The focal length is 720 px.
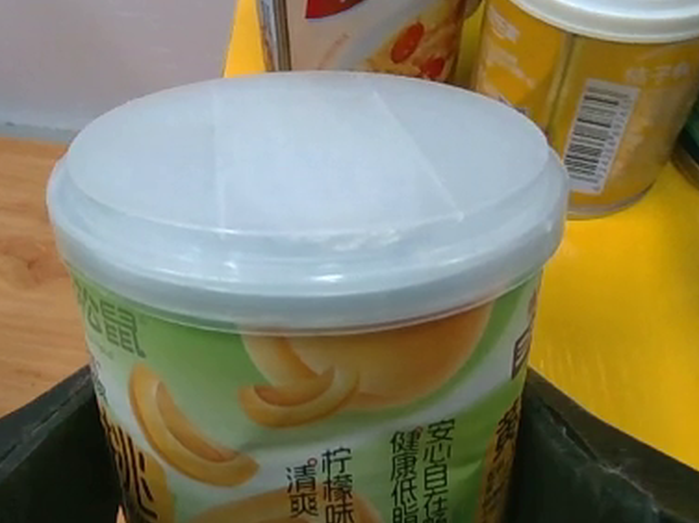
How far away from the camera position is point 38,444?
0.321ft

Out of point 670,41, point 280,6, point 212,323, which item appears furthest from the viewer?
point 280,6

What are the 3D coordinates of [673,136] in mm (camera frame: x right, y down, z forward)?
(93, -36, 208)

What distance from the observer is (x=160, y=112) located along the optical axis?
0.363ft

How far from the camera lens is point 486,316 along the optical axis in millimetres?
86

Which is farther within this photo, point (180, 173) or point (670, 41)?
point (670, 41)

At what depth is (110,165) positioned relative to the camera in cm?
9.4

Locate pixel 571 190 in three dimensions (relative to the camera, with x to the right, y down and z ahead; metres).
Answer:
(0.066, -0.021, 0.214)

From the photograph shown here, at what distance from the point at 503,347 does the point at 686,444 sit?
11.2cm

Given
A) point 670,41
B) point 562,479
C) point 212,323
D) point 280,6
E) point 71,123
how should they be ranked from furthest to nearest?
point 71,123 > point 280,6 > point 670,41 > point 562,479 > point 212,323

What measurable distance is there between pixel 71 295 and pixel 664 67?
22.24 inches

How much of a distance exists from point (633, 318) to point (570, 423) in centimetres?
10.6

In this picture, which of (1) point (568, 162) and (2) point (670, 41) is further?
(1) point (568, 162)

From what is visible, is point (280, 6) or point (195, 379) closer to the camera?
point (195, 379)

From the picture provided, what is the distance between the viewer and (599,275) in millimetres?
210

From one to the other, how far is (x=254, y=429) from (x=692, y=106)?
18.7cm

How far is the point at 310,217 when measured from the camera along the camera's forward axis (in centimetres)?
8.3

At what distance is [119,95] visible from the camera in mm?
733

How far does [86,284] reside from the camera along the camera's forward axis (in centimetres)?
8.7

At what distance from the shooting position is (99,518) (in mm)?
120

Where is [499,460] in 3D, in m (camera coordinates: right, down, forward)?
(0.023, 0.030, 0.107)

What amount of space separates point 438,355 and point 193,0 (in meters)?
0.614

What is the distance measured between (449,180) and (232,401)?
38mm
